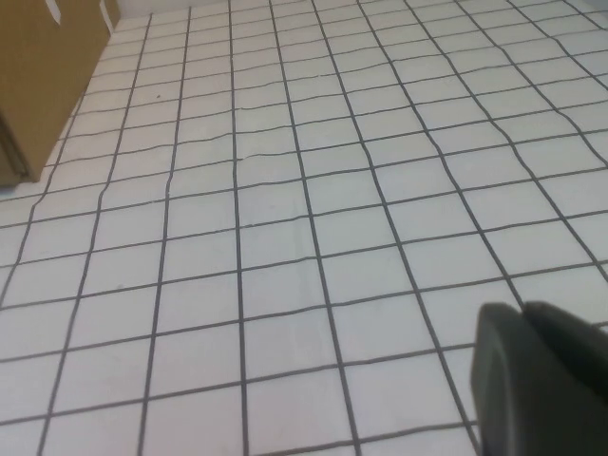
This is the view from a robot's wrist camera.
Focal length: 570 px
what depth is the spot at (230, 162) at
A. 0.282 metres B. 0.172 metres C. 0.764 metres D. 0.464 metres
D.

what depth is the spot at (243, 355) at
A. 0.071 metres B. 0.310 metres C. 0.116 metres D. 0.190 metres
B.

what depth is the spot at (359, 295) at
A. 0.333 metres B. 0.601 metres C. 0.184 metres
A.

what depth is the spot at (201, 368) at
A. 0.308 metres B. 0.629 metres
A.

what depth is the spot at (104, 247) at
A. 0.971 metres B. 0.397 metres C. 0.621 metres D. 1.517 metres
B.

what depth is the spot at (179, 302) at
A. 0.348 metres B. 0.584 metres
A.

